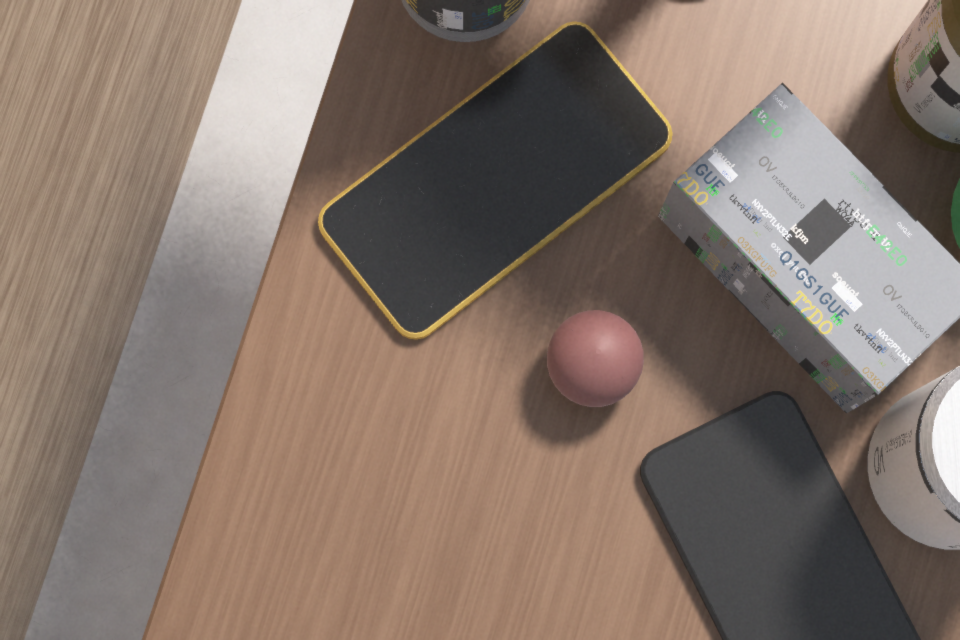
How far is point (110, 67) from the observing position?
144.7 centimetres

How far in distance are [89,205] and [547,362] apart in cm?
73.7

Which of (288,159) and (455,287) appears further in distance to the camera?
(288,159)

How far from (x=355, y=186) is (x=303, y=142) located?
936mm

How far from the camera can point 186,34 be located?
1.653m

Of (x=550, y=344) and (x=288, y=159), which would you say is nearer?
(x=550, y=344)

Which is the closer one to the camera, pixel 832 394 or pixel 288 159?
pixel 832 394

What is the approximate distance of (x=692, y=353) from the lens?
34.78 inches

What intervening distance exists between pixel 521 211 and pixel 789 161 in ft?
0.421

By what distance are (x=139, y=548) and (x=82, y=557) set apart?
51mm

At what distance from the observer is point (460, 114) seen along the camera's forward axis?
0.892 meters

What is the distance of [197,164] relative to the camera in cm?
180.7

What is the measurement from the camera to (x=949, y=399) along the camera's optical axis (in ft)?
2.526

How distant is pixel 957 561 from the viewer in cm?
86.9

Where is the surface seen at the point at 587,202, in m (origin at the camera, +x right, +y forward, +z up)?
(0.049, 0.886, 0.053)

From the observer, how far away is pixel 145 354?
5.832 feet

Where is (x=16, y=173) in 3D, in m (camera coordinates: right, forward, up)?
(-0.308, 1.296, 0.097)
